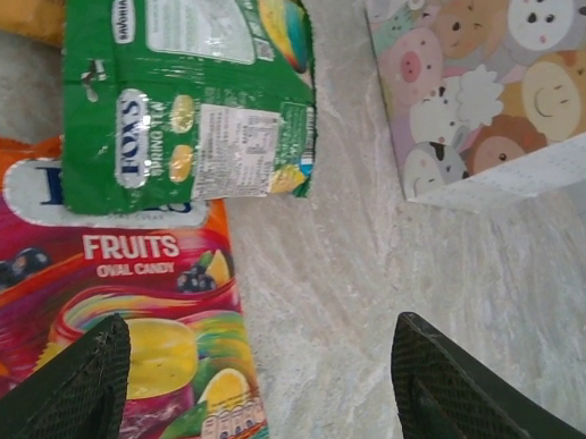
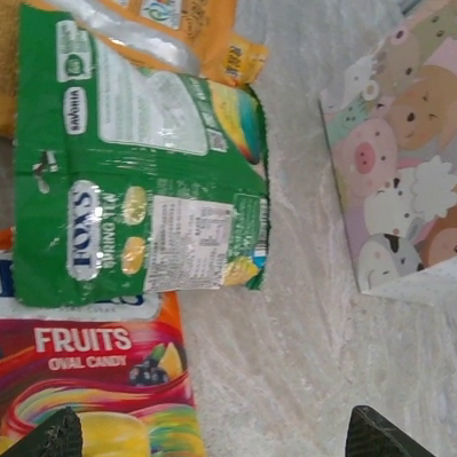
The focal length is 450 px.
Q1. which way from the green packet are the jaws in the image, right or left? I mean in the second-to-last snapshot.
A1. right

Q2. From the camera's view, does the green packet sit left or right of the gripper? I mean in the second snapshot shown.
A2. left

